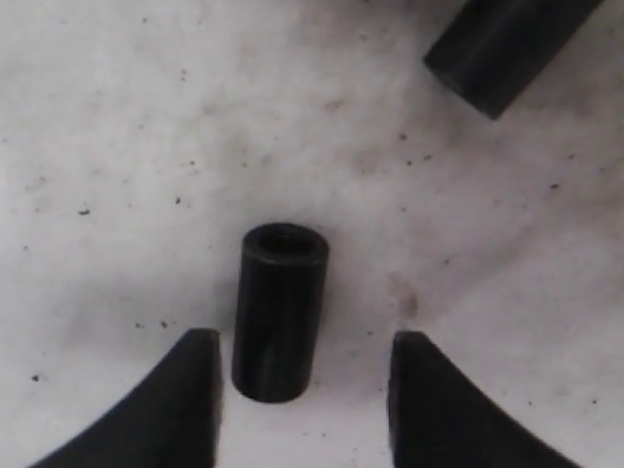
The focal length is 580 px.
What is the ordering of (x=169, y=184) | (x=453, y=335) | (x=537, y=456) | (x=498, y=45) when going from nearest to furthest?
(x=537, y=456)
(x=498, y=45)
(x=169, y=184)
(x=453, y=335)

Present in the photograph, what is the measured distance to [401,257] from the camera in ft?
0.429

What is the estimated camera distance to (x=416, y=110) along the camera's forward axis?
0.116m

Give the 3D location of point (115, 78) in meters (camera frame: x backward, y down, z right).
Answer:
(-0.108, -0.029, -0.037)

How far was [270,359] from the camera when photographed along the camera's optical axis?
120 millimetres

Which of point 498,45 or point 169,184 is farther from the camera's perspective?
point 169,184

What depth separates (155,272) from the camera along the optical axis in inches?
4.99

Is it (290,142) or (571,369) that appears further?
(571,369)

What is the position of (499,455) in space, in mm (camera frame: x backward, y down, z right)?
(-75, 27, 23)

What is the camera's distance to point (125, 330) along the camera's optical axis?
132 millimetres

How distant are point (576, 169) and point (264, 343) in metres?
0.075

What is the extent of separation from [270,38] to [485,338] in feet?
0.283

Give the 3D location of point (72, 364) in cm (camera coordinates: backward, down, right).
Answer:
(-13.5, 3.0, -5.5)

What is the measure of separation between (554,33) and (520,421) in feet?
0.330

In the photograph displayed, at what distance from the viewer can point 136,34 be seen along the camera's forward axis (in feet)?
0.343

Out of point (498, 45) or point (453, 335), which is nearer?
point (498, 45)

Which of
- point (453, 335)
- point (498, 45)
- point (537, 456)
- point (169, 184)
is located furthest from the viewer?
point (453, 335)

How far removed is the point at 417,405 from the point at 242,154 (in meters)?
0.057

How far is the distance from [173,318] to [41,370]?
3.3 cm

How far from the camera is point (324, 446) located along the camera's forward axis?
0.153m

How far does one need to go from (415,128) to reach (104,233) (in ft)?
0.223

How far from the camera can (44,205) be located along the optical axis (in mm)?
117

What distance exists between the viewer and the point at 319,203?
12.3cm
